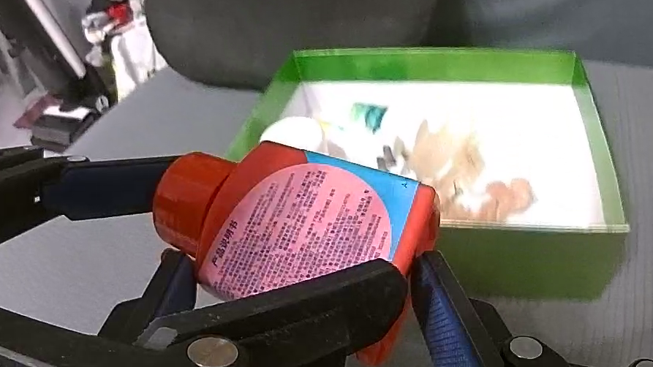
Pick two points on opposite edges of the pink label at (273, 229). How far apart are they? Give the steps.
Actual span ≈ 4.6 cm
Opposite edges: (211, 247), (382, 200)
Span in the image = sqrt((382 - 211)^2 + (247 - 200)^2) = 177 px
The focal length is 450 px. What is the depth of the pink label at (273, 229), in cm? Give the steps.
Distance from the camera = focal length * actual span / span in the image = 450 * 4.6 / 177 = 11.7 cm
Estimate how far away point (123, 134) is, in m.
0.50
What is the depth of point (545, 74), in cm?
35.0
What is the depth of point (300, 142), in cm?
29.1
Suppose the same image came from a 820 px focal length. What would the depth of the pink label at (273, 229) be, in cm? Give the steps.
Distance from the camera = focal length * actual span / span in the image = 820 * 4.6 / 177 = 21.3 cm
